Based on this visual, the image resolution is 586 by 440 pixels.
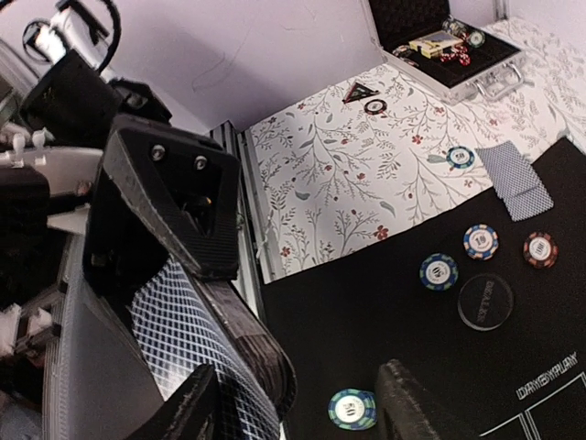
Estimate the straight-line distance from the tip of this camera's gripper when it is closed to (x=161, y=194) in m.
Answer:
0.079

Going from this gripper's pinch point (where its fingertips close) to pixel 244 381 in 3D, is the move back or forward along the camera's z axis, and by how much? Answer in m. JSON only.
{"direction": "back", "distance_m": 0.022}

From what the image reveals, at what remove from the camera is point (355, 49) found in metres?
0.593

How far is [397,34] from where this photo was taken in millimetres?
527

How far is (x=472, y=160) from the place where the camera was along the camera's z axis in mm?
368

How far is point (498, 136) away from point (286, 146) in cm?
34.8

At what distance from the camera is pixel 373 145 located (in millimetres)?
456

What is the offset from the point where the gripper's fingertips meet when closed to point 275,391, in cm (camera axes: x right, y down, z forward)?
(-0.6, -0.8, -2.2)

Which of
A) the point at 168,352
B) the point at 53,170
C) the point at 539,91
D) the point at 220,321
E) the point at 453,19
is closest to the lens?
the point at 220,321

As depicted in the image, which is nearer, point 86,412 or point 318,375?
point 318,375

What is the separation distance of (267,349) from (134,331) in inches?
3.18

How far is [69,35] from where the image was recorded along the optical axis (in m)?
0.253

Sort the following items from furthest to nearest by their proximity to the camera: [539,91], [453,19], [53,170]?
[453,19] → [539,91] → [53,170]

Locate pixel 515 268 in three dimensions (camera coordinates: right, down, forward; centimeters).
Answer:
(24.0, 5.4, 27.9)

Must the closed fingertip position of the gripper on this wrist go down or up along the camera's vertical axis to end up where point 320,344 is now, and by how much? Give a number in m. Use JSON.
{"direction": "down", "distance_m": 0.086}

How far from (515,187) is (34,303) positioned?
3.444 feet

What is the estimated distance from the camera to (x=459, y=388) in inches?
9.58

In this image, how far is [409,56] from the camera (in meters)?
0.515

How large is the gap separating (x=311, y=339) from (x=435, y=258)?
0.163 metres

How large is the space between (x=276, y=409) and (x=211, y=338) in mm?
28

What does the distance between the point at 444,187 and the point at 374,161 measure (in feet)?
0.363

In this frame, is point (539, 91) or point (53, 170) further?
point (539, 91)

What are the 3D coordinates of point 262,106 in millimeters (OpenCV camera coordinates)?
(-72, -245, 659)

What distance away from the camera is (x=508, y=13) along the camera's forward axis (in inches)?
20.47

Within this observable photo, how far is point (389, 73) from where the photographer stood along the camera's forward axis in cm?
53.8

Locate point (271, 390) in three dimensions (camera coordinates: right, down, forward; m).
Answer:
(-0.006, 0.043, 0.071)

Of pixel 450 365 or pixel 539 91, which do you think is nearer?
pixel 450 365
